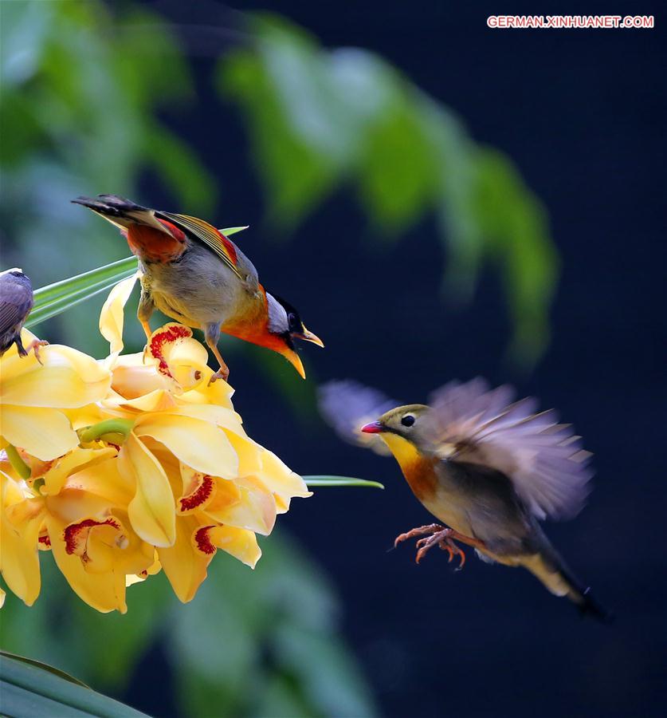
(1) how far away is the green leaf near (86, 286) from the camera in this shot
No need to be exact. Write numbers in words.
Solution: Seventy-six centimetres.
